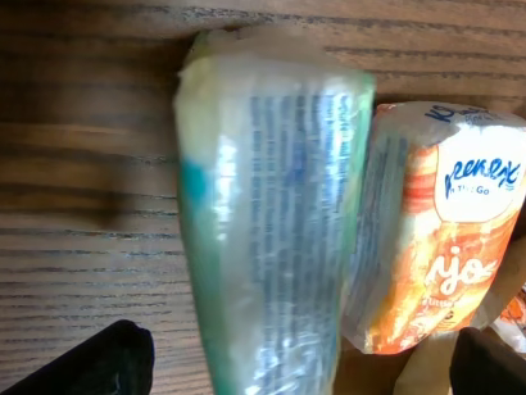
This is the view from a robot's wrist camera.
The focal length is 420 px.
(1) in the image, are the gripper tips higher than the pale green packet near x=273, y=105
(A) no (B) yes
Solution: (A) no
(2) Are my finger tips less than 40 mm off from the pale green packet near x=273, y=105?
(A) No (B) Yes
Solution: (A) No
